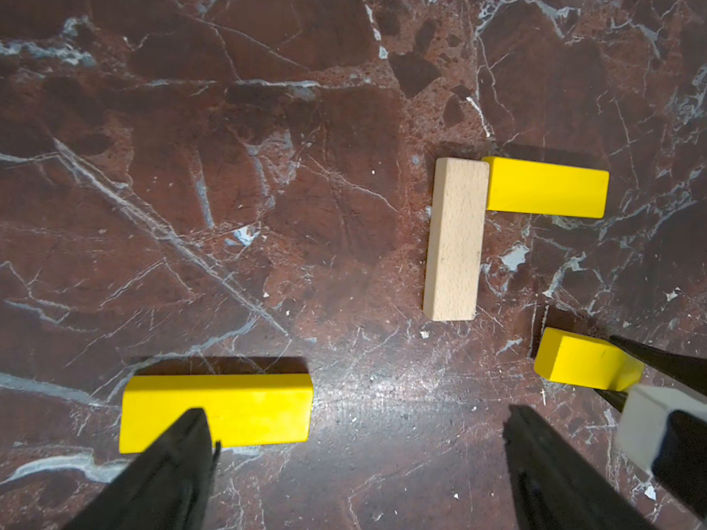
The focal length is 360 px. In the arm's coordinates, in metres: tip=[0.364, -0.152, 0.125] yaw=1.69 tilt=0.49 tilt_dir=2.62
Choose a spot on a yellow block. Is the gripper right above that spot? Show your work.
Yellow block: pixel (258, 407)
Where the gripper would land: (297, 301)
Error right in the image ≈ -0.024 m
Error up in the image ≈ -0.047 m
Image right, in the arm's axes = (cos(yaw), sin(yaw)) = (cos(1.69), sin(1.69)) = (-0.119, 0.993)
Image up, in the arm's axes = (-sin(yaw), cos(yaw)) = (-0.993, -0.119)
Move = error right · image right + error up · image up = -0.024 · (-0.119, 0.993) + (-0.047) · (-0.993, -0.119) = (0.050, -0.018) m
Target = tip + move = (0.364, -0.152) + (0.050, -0.018) = (0.414, -0.170) m
Distance to move = √(0.050² + (-0.018)²) = 0.053 m
Lined up (within 0.02 m)? 0.053 ≥ 0.02, so no
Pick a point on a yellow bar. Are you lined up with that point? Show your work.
Yellow bar: pixel (580, 360)
Where the gripper would land: (297, 301)
Error right in the image ≈ 0.180 m
Error up in the image ≈ -0.048 m
Image right, in the arm's axes = (cos(yaw), sin(yaw)) = (cos(1.69), sin(1.69)) = (-0.119, 0.993)
Image up, in the arm's axes = (-sin(yaw), cos(yaw)) = (-0.993, -0.119)
Move = error right · image right + error up · image up = 0.180 · (-0.119, 0.993) + (-0.048) · (-0.993, -0.119) = (0.026, 0.184) m
Target = tip + move = (0.364, -0.152) + (0.026, 0.184) = (0.390, 0.032) m
Distance to move = √(0.026² + 0.184²) = 0.186 m
Lined up (within 0.02 m)? 0.186 ≥ 0.02, so no
